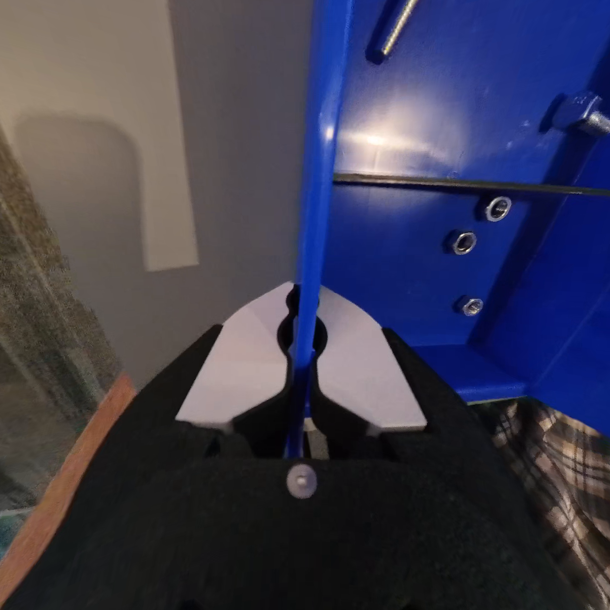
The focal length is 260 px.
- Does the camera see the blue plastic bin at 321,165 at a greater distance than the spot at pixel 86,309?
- no
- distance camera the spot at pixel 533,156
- 0.160 metres
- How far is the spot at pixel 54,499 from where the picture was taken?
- 0.303 metres
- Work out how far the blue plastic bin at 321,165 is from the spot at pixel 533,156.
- 0.182 metres
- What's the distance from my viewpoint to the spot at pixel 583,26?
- 0.134 metres
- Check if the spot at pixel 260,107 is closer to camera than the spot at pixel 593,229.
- yes
